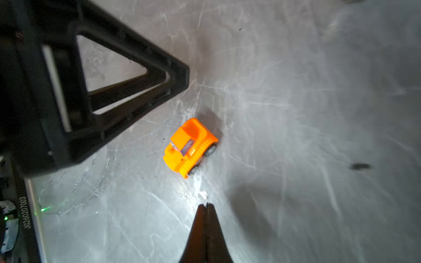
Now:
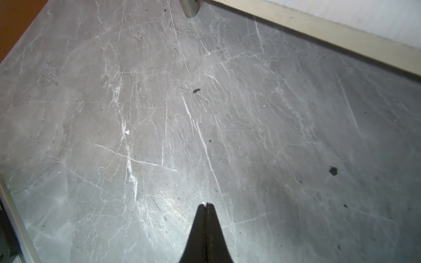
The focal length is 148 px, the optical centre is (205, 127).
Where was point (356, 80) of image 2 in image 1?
out of view
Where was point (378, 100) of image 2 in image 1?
out of view
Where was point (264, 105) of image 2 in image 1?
out of view
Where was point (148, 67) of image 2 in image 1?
[249, 87]
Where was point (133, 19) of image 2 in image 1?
out of view
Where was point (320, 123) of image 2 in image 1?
out of view
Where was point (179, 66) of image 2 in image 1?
[317, 101]
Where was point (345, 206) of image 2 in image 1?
out of view
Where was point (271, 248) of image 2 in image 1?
out of view
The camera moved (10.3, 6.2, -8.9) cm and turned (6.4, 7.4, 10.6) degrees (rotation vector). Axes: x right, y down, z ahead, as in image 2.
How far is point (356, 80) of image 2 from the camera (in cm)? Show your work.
Match in image 1: out of view, so can't triangulate
Depth ≈ 15.2 cm
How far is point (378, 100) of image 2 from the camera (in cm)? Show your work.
Match in image 1: out of view, so can't triangulate
Depth ≈ 14.3 cm
